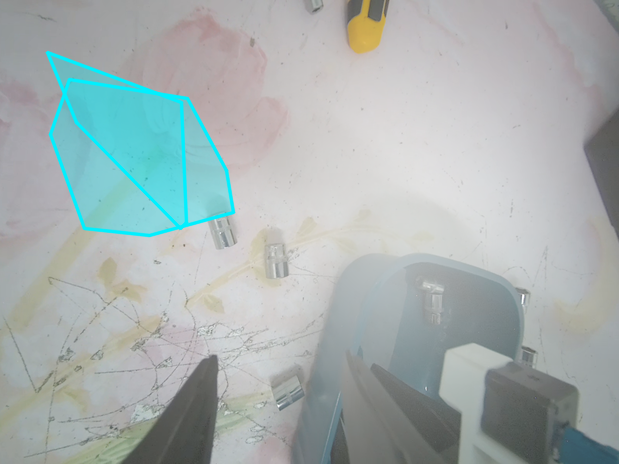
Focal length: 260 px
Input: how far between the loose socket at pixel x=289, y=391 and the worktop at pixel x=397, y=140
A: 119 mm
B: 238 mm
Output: B
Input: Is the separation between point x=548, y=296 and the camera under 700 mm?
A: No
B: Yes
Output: B
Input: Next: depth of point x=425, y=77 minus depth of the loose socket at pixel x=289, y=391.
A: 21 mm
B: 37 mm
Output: B
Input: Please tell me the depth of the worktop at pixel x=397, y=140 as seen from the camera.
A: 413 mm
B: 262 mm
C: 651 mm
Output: B
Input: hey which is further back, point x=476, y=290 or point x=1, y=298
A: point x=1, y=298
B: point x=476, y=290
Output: B
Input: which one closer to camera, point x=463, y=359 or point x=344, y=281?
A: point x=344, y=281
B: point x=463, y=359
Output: B
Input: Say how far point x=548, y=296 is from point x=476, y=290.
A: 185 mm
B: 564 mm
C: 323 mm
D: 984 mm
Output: A
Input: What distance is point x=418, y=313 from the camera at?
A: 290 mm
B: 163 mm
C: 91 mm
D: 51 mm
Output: A
